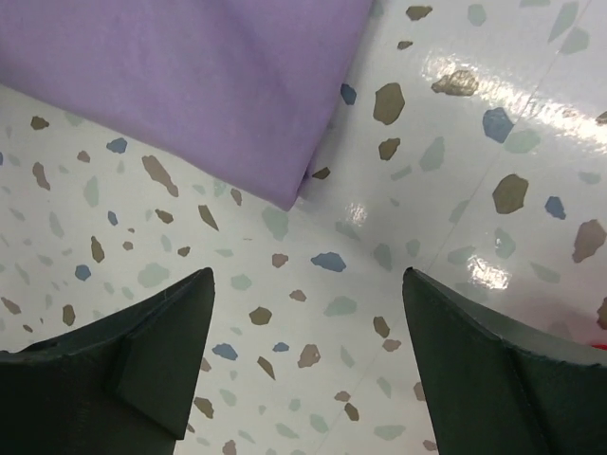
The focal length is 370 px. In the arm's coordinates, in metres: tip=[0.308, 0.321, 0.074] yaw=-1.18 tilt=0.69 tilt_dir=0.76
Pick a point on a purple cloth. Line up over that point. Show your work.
Purple cloth: pixel (226, 84)
Where the gripper would land: (340, 241)
Gap right in the image ≈ -0.055 m
Gap up in the image ≈ 0.081 m
Image right, in the arm's axes = (cos(yaw), sin(yaw)) = (cos(-1.18), sin(-1.18)) = (0.381, -0.925)
Image up, in the arm's axes = (-sin(yaw), cos(yaw)) = (0.925, 0.381)
Move = gap right * image right + gap up * image up = -0.055 * (0.381, -0.925) + 0.081 * (0.925, 0.381) = (0.054, 0.082) m
Target = tip + move = (0.308, 0.321) + (0.054, 0.082) = (0.362, 0.403) m
Length of the move = sqrt(0.054^2 + 0.082^2) = 0.098 m
Lined up before the move (within 0.02 m)? 0.098 >= 0.02, so no
